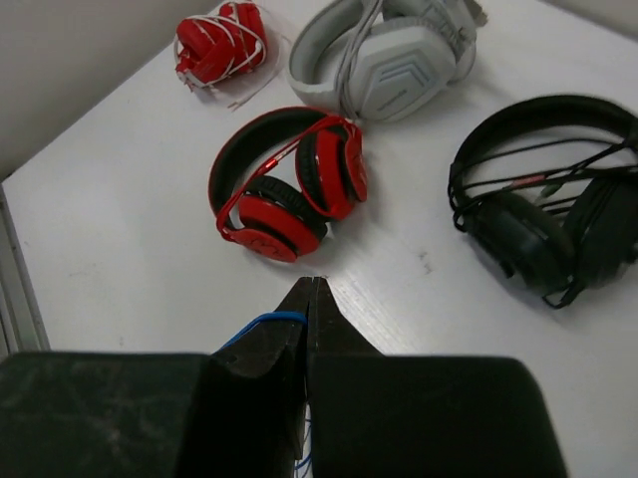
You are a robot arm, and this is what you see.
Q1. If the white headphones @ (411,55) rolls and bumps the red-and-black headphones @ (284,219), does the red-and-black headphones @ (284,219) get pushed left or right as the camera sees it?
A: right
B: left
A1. B

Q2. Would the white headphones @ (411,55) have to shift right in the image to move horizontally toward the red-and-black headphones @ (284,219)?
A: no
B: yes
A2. A

